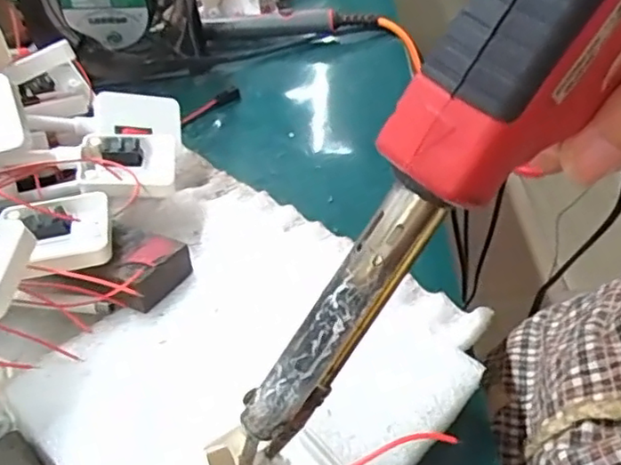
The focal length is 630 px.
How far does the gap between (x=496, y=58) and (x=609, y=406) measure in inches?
7.42

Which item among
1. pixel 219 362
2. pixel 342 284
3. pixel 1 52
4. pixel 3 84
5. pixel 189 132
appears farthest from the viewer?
pixel 189 132

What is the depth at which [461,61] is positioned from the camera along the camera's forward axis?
14.3 cm

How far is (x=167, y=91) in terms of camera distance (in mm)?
492

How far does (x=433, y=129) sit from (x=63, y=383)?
0.180 metres

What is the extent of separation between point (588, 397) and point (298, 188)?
18.9 centimetres

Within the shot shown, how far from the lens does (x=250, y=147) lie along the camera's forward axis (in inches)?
16.20

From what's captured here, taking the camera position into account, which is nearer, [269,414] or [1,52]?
[269,414]

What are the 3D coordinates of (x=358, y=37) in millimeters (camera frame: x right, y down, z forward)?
(39, -157, 512)

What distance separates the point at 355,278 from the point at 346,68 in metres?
0.363

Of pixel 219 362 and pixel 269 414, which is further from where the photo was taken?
pixel 219 362

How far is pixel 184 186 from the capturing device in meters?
0.370

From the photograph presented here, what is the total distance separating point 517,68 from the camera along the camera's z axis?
0.136 metres

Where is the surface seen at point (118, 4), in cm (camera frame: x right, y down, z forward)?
(-13.7, -16.3, 45.2)

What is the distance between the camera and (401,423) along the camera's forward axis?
8.88 inches

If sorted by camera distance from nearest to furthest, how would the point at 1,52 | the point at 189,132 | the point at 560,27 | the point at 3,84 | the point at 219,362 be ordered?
the point at 560,27, the point at 219,362, the point at 3,84, the point at 1,52, the point at 189,132

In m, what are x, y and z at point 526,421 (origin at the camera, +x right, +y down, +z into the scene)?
(0.113, 0.100, 0.333)

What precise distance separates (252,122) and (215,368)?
22.8 centimetres

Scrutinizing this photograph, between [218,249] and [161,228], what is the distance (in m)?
0.037

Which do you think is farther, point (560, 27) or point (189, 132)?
point (189, 132)

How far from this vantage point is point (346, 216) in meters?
0.352

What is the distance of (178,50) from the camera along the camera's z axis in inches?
18.95

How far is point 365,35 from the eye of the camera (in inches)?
20.13
